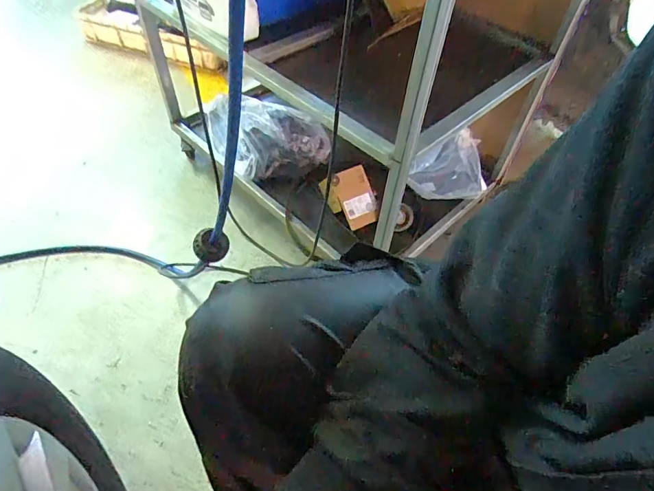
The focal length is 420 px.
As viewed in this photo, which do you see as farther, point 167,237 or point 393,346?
point 167,237

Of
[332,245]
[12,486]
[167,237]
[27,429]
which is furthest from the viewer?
[167,237]

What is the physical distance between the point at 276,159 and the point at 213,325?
771mm

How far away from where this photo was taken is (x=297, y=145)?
109.1 centimetres

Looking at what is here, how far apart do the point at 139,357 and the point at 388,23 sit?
873mm

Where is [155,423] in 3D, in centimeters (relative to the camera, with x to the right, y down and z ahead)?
(-33.7, 35.1, 85.0)

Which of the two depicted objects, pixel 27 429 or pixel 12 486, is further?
pixel 27 429

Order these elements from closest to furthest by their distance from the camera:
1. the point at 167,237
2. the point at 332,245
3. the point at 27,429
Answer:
the point at 27,429 < the point at 332,245 < the point at 167,237

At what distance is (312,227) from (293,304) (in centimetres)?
70.3

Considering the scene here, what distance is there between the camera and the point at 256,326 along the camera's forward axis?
0.374 m

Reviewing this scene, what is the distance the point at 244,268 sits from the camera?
1.073 meters

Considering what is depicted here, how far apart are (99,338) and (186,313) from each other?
18.6cm

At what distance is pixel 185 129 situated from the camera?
4.077 ft

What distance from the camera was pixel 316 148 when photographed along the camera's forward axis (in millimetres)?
1122

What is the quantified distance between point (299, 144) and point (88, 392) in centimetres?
72.4

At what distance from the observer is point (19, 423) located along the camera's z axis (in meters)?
0.410

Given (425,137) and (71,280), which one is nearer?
(425,137)

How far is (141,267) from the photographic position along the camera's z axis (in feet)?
3.563

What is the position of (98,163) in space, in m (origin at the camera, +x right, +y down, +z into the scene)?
(-0.673, -0.242, 1.278)

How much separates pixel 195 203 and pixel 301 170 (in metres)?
0.348

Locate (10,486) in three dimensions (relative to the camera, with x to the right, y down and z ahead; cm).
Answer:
(-25.5, 19.4, 35.2)

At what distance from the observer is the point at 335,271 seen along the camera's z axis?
0.433m

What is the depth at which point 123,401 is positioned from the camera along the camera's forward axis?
2.862ft
